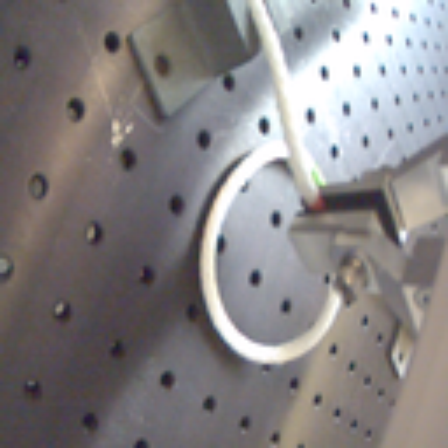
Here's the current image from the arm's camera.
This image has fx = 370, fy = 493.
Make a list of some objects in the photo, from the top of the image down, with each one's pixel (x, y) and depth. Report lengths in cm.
gray metal bracket: [190, 43], 14.4 cm
gray metal bracket: [400, 355], 26.1 cm

